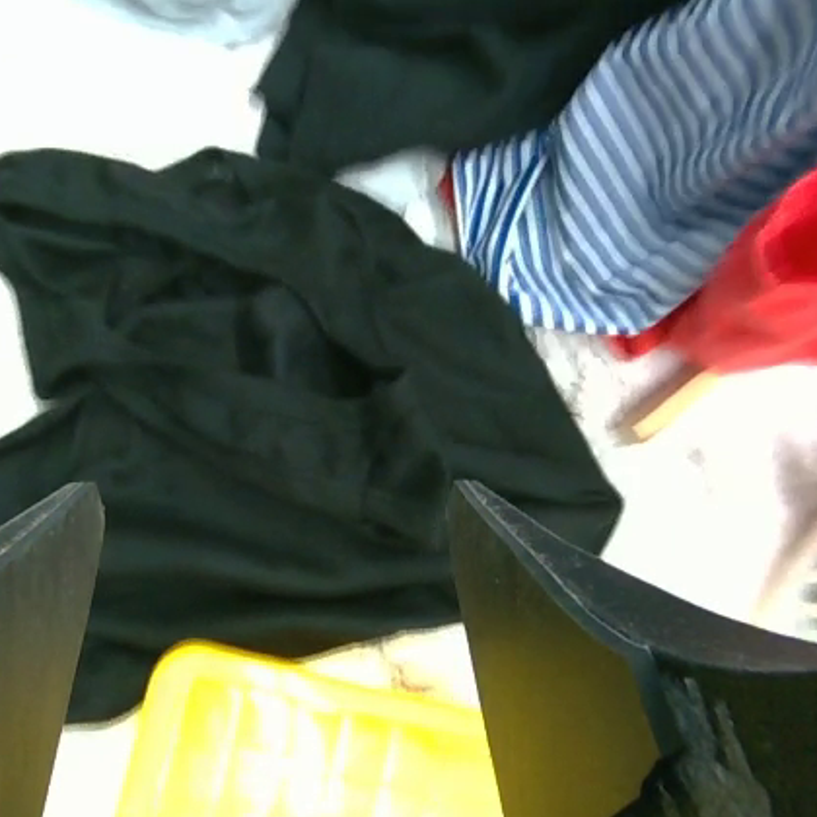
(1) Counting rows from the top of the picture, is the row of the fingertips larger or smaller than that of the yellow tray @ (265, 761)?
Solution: smaller
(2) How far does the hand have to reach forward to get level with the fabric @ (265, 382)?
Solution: roughly 13 cm
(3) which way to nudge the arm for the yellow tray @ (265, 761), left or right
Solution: left
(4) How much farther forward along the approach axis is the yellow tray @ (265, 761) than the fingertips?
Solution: roughly 2 cm
